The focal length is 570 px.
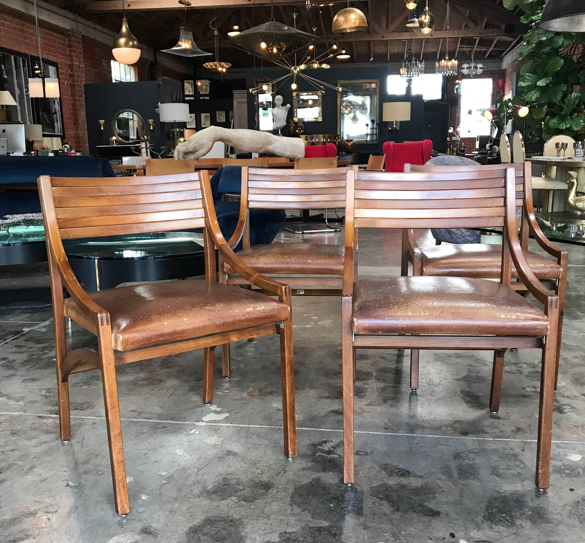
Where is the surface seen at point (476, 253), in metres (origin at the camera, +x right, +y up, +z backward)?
(0.73, 0.07, -2.28)

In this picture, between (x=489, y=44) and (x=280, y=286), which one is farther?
(x=489, y=44)

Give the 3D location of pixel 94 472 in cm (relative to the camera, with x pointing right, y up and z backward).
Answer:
(-55, -56, -159)

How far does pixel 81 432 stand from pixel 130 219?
2.29ft

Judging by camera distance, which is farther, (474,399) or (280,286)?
(474,399)

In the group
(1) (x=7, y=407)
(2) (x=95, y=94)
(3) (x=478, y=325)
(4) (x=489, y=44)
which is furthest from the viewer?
(4) (x=489, y=44)

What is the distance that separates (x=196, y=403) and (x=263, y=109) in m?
13.5

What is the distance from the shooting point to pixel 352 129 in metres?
14.8

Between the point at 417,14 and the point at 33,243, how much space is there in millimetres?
9355

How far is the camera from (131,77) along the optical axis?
50.0ft

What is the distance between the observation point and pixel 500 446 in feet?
5.61

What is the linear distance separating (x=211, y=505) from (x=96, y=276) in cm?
118

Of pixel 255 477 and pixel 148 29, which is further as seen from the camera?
pixel 148 29

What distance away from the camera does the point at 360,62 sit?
20.4m

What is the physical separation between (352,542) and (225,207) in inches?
117

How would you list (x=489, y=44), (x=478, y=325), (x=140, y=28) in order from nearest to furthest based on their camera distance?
(x=478, y=325)
(x=140, y=28)
(x=489, y=44)

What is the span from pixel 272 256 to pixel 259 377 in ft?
1.60

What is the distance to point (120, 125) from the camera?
1316 centimetres

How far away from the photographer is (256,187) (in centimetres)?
245

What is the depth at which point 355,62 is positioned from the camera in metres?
20.2

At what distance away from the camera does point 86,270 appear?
230cm

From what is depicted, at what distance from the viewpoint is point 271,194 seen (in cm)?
246

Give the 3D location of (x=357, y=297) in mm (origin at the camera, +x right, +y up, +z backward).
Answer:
(180, -71, -1594)
